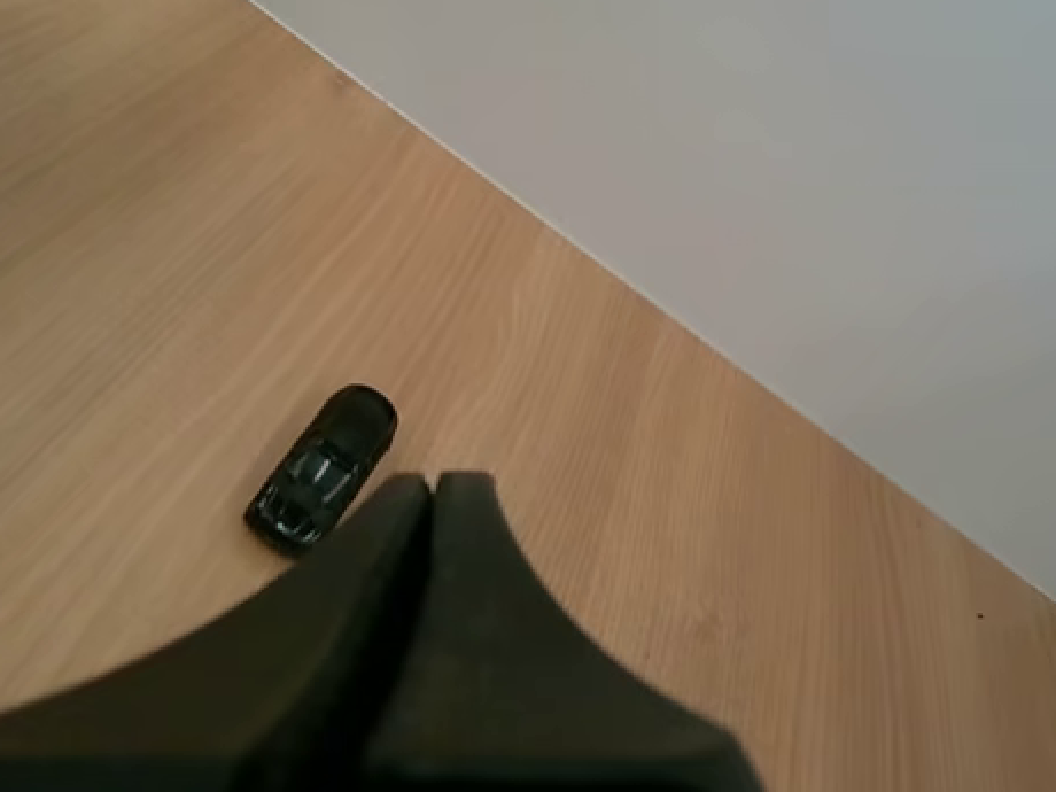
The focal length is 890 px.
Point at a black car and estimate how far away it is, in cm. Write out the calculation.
Position in the image: (313, 485)
Opposite edges: (271, 542), (380, 395)
Size in pixels = √((380 - 271)² + (542 - 395)²) = 183 px
Actual size ≈ 6.5 cm
Depth = focal length · actual size / size in pixels = 890 · 6.5 / 183 = 31.6 cm
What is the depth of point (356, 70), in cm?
46.1
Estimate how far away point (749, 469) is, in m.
0.451
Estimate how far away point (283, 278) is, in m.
0.359
